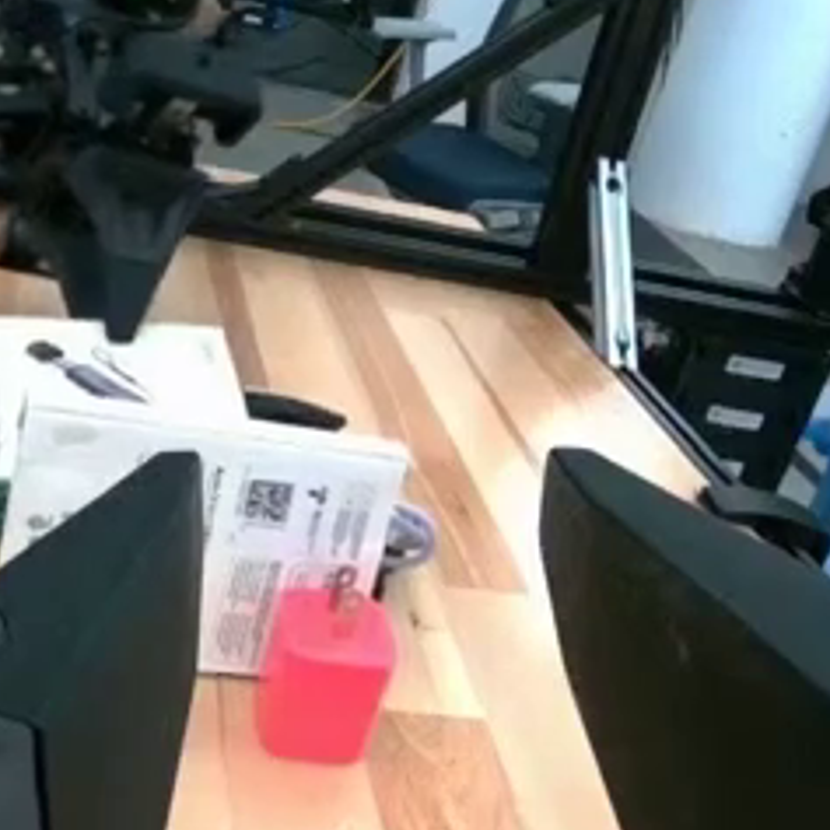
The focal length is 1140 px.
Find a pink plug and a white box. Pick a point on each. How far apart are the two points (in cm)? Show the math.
Pink plug: pixel (330, 646), depth ≈ 32.6 cm
White box: pixel (299, 485), depth ≈ 33.1 cm
Offset across the image ≈ 4.6 cm
Depth offset = 33.1 - 32.6 = 0.5 cm
Total distance = √(offset across the image² + depth offset²) = √(4.6² + 0.5²) = 4.6 cm
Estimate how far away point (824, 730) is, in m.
0.06
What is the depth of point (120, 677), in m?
0.07
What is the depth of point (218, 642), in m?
0.35
